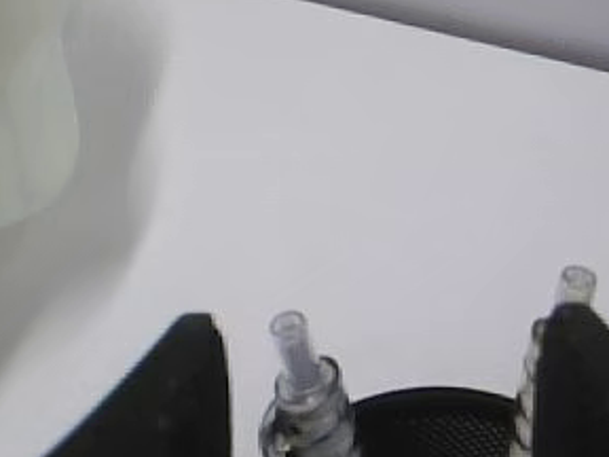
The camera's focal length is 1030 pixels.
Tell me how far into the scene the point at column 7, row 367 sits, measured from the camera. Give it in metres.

It's about 0.28 m away.

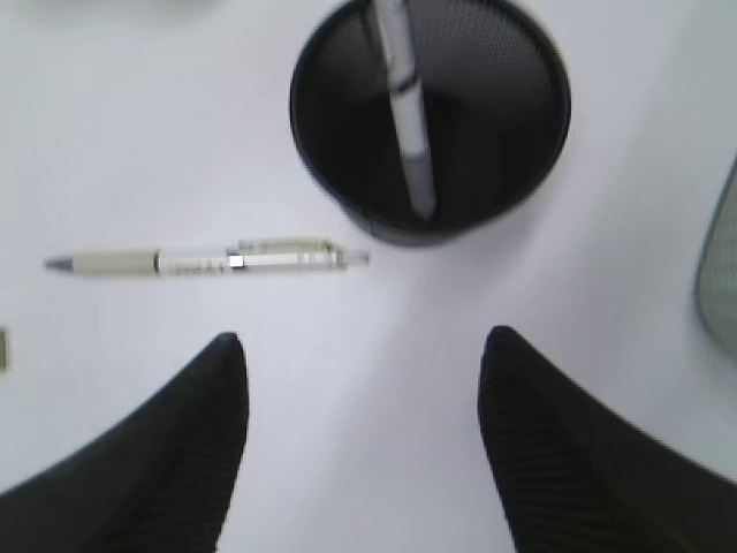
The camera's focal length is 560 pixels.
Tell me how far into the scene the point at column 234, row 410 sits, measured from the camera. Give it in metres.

It's about 0.11 m away.

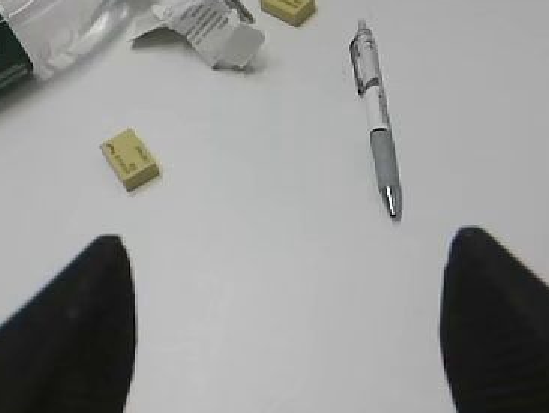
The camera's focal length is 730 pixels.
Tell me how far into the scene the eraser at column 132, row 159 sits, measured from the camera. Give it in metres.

It's about 0.42 m away.

